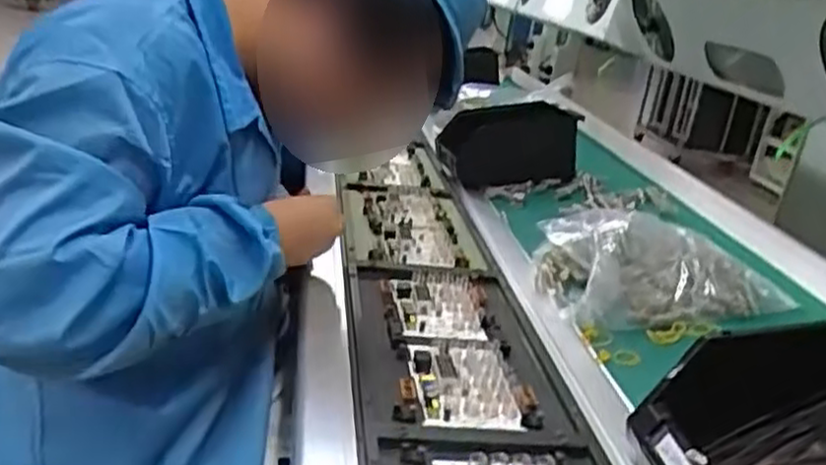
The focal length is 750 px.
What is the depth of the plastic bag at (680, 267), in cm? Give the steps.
Edge pixels: (536, 287), (781, 289)
Actual span ≈ 29.3 cm
Apparent span = √((781 − 536)² + (289 − 287)²) = 245 px
Depth = focal length × actual span / apparent span = 750 × 29.3 / 245 = 89.7 cm
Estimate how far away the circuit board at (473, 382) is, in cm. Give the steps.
Edge pixels: (407, 346), (524, 429)
Actual span ≈ 13.4 cm
Apparent span = √((524 − 407)² + (429 − 346)²) = 143 px
Depth = focal length × actual span / apparent span = 750 × 13.4 / 143 = 70.3 cm
